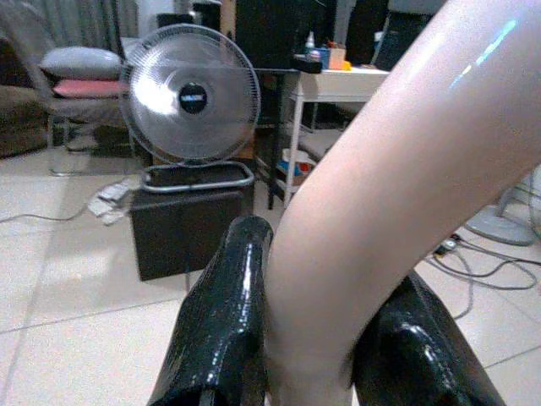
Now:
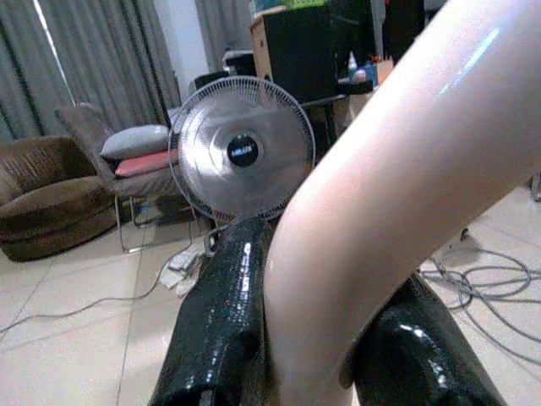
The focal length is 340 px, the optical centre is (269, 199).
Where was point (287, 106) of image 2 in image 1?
[242, 66]
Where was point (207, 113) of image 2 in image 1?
[165, 54]
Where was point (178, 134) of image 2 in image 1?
[133, 66]
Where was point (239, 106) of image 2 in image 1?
[198, 55]
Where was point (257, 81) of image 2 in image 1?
[219, 36]
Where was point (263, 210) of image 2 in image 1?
[201, 156]
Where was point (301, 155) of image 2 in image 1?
[246, 114]
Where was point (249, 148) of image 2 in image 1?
[200, 97]
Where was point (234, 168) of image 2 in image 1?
[182, 112]
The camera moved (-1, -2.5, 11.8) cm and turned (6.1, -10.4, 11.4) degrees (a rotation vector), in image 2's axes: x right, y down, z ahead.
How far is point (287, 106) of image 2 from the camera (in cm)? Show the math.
Same point in image 1: (242, 66)
Lens distortion: small
Corrected for the turn = (242, 66) rotated by (-6.1, 10.4, -11.4) degrees = (282, 108)
Parallax in x = 282 - 287 = -5 px, too small to triangulate
Estimated depth ≈ 99.0 cm
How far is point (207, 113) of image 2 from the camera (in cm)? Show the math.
Same point in image 1: (165, 54)
Lens distortion: small
Corrected for the turn = (165, 54) rotated by (-6.1, 10.4, -11.4) degrees = (211, 116)
Parallax in x = 211 - 207 = 4 px, too small to triangulate
Estimated depth ≈ 98.3 cm
